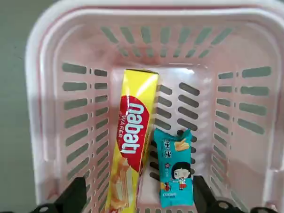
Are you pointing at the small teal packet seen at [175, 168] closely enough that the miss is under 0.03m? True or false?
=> False.
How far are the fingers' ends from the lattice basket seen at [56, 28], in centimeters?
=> I estimate 13cm.
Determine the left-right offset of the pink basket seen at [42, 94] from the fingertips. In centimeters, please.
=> 7cm to the left, approximately.
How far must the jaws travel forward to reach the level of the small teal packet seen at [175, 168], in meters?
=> Approximately 0.10m.
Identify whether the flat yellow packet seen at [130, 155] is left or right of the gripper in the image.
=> Left, that's it.
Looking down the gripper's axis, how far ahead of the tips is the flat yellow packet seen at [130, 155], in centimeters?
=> 4cm ahead.
